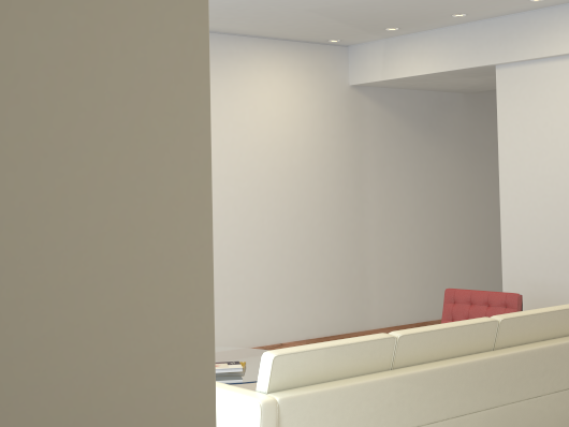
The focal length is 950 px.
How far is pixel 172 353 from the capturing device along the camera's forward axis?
2074 millimetres

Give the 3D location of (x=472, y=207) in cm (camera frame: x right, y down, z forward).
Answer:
(228, -7, 1153)

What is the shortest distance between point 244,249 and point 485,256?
365 cm

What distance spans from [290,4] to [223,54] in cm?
151

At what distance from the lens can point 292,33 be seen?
30.7 feet

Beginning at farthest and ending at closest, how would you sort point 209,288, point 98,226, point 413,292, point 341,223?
point 413,292
point 341,223
point 209,288
point 98,226

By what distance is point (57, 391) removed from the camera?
75.2 inches

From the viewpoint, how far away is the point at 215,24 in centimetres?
872

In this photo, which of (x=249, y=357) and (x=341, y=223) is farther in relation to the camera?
(x=341, y=223)

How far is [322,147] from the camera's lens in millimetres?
10023

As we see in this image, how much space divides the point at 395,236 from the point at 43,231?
8.99 m

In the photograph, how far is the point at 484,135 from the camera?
1166 cm

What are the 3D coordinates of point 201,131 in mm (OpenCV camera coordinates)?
(-186, -184, 2115)

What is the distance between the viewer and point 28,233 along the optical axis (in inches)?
73.5

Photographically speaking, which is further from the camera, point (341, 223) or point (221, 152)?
point (341, 223)

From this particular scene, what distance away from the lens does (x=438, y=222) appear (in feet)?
36.6

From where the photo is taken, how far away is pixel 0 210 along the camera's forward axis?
1830 millimetres

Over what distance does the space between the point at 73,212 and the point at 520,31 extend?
7203mm

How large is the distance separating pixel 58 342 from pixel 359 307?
8574 mm

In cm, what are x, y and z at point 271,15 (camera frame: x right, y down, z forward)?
(-12, -176, 835)

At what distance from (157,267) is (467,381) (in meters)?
3.28

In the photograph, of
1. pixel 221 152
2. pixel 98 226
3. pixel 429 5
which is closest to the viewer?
pixel 98 226

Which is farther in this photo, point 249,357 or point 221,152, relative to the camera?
point 221,152
